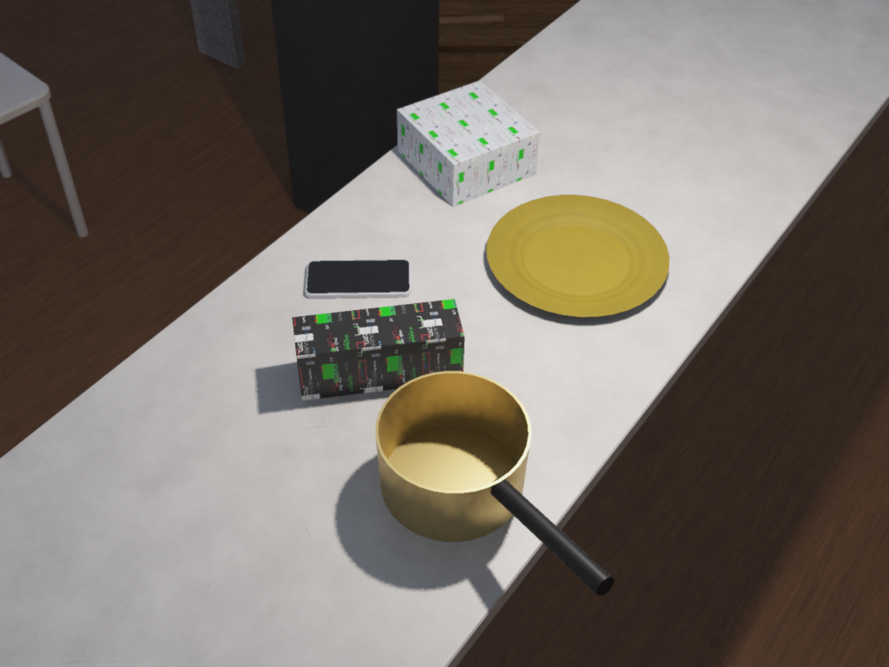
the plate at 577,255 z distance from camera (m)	1.52
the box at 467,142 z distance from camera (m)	1.58
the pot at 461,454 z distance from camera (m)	1.28
